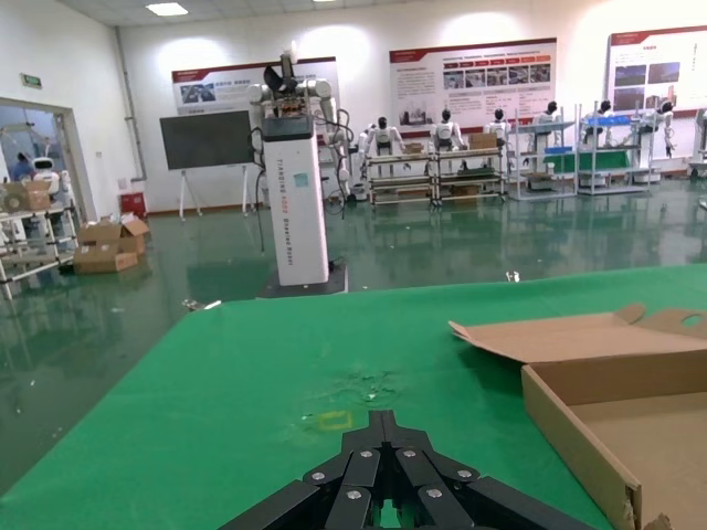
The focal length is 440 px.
> quick check: the spot at (x=176, y=220) or the spot at (x=534, y=327) closer to cam? Use a full sentence.
Between the spot at (x=534, y=327) and the spot at (x=176, y=220), the nearer to the camera turns out to be the spot at (x=534, y=327).
> Which is at less depth: the spot at (x=404, y=192) or the spot at (x=119, y=228)? Use a full sentence.
Between the spot at (x=119, y=228) and the spot at (x=404, y=192), the nearer to the camera turns out to be the spot at (x=119, y=228).
> From this vantage point, how far off is the spot at (x=291, y=207)? Roughly is fine. Use a full sentence.
Measured from the camera, the spot at (x=291, y=207) is 9 ft away.
> Could you estimate how far the spot at (x=390, y=66) is from the camera? Roughly is fine. Use a full sentence.
Seen from the camera, the spot at (x=390, y=66) lies at a depth of 21 ft.
> Kindly provide the distance between the spot at (x=404, y=192) and the spot at (x=176, y=220). Roughly is fine. Use a full sentence.
The distance from the spot at (x=404, y=192) to the spot at (x=176, y=220) is 11 ft.
> Depth of the spot at (x=106, y=41) from the viewer? Roughly is fine. Use a full sentence.
The spot at (x=106, y=41) lies at roughly 21 ft from the camera.
> I'd like to know the distance between the spot at (x=119, y=228) and the spot at (x=390, y=66). Roughly is fine. Use a full sentence.
The spot at (x=119, y=228) and the spot at (x=390, y=66) sit about 14 ft from each other.
